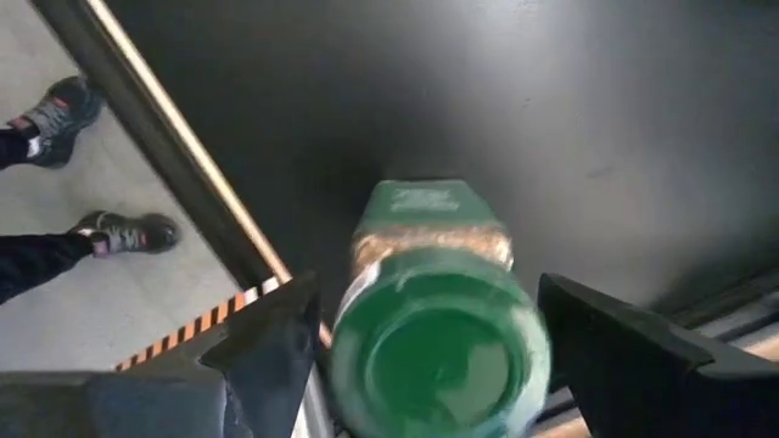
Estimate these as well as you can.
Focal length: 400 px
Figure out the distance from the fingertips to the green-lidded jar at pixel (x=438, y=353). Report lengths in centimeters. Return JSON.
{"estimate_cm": 3.0}
